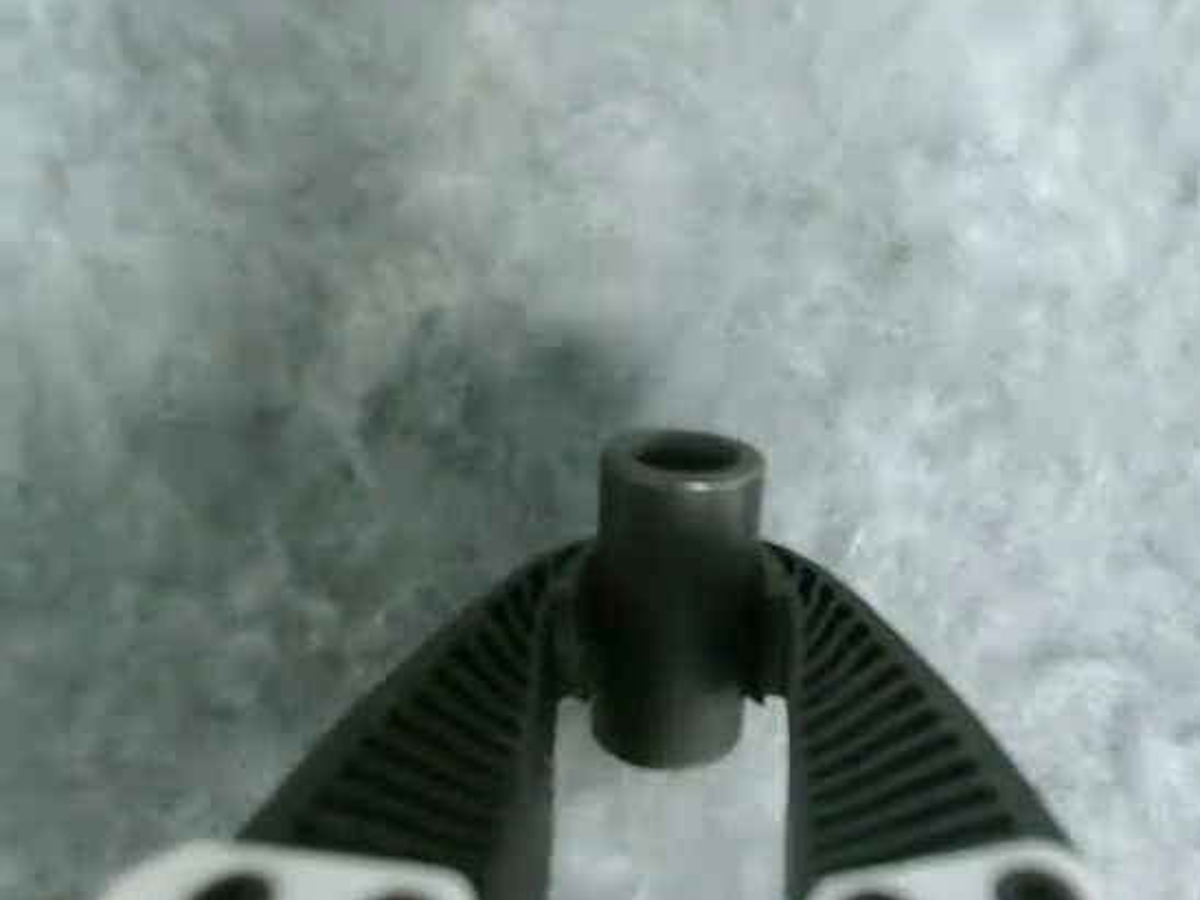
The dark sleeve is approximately 2.4 cm in width.
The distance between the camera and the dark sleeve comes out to 10.7 cm.
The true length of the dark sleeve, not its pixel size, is 3.9 cm.
